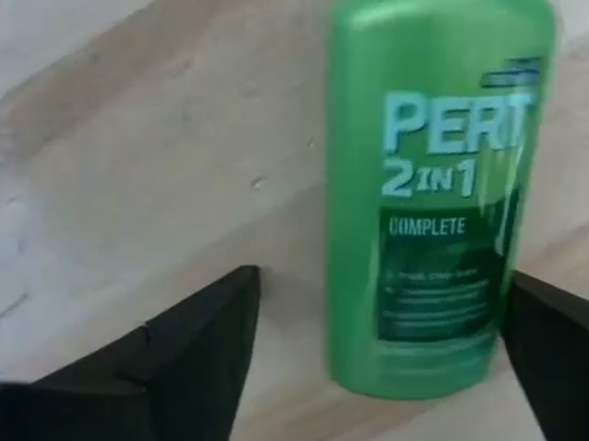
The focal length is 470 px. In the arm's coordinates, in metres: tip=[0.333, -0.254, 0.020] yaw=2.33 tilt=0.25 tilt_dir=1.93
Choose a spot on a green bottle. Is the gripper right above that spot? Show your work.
Green bottle: at (437, 170)
Going straight down, the gripper lands at: (378, 286)
Offset right in the image ≈ 0.003 m
Offset up in the image ≈ 0.036 m
Image right, in the arm's axes = (cos(yaw), sin(yaw)) = (cos(2.33), sin(2.33)) = (-0.688, 0.725)
Image up, in the arm's axes = (-sin(yaw), cos(yaw)) = (-0.725, -0.688)
Move = offset right × image right + offset up × image up = 0.003 × (-0.688, 0.725) + 0.036 × (-0.725, -0.688) = (-0.028, -0.023) m
New position = tip + move = (0.333, -0.254) + (-0.028, -0.023) = (0.305, -0.277) m
Distance to move = √((-0.028)² + (-0.023)²) = 0.036 m
Lined up (within 0.02 m)? 0.036 ≥ 0.02, so no
